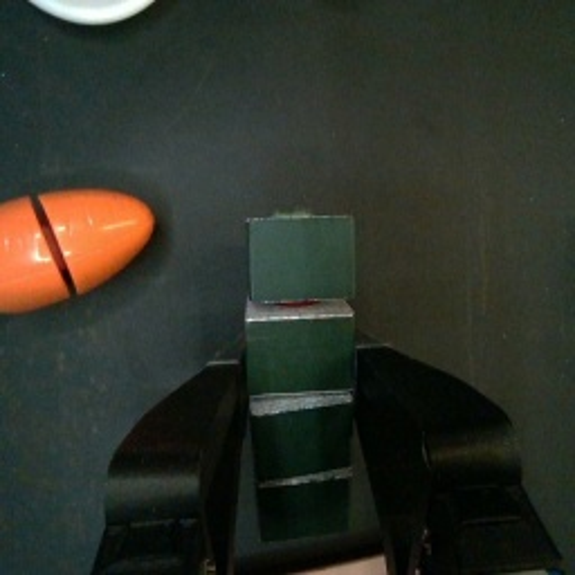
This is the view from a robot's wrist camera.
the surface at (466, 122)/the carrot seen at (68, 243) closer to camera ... carrot seen at (68, 243)
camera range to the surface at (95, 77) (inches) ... 7.0
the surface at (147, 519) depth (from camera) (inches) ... 2.7
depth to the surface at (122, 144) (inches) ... 7.1
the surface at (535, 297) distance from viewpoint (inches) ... 8.3
